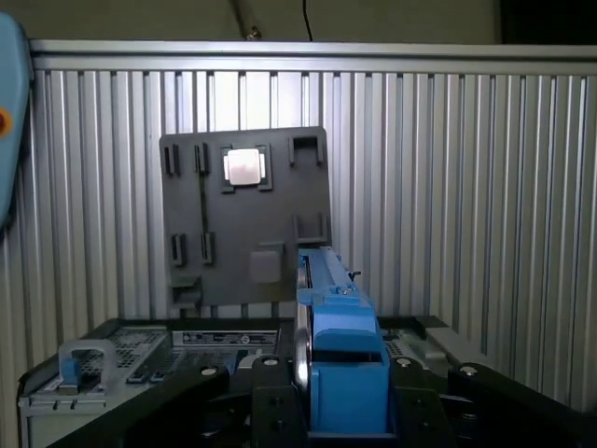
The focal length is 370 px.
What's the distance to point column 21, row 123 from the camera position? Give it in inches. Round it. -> Its depth is about 17 in.
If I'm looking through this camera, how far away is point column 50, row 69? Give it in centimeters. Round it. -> The camera is 45 cm from point column 50, row 69.
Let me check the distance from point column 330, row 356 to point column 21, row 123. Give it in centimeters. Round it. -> Just about 49 cm.
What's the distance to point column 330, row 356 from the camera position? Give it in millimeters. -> That's 109 mm.
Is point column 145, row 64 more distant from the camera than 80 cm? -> no
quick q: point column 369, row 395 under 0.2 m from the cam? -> yes
